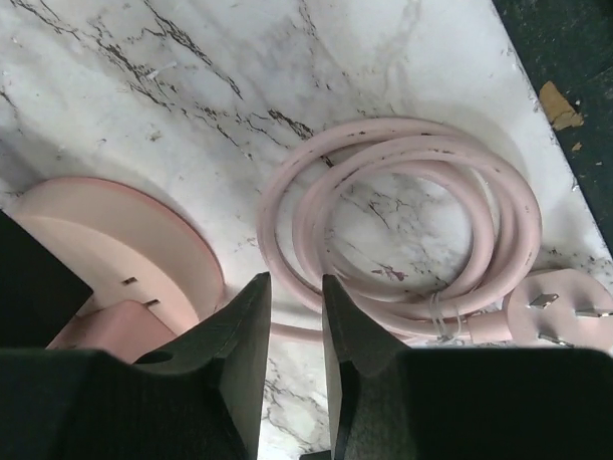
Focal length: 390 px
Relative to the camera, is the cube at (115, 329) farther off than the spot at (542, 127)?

Yep.

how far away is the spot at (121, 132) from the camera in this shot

14.6 centimeters.

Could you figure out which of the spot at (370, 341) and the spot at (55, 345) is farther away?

The spot at (55, 345).

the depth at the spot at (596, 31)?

11.0 centimeters.

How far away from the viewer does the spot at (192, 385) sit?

5.6 centimeters.

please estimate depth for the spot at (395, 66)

12.0 centimeters.

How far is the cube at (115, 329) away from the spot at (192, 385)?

10.8 centimeters.

